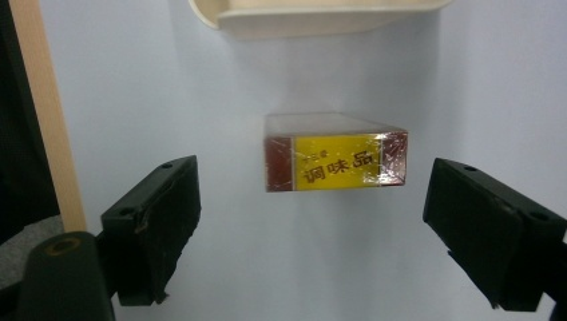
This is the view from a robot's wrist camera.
<question>From this photo, how wide is the yellow label seen at [337, 159]? Answer in a sentence.</question>
<answer>It measures about 0.8 inches.</answer>
<question>Let me know the length of the yellow label seen at [337, 159]. Tell me briefly.</question>
<answer>1.4 inches, roughly.</answer>
<question>Camera-to-yellow label seen at [337, 159] range? Tell me briefly.</question>
<answer>Depth: 4.7 inches.</answer>
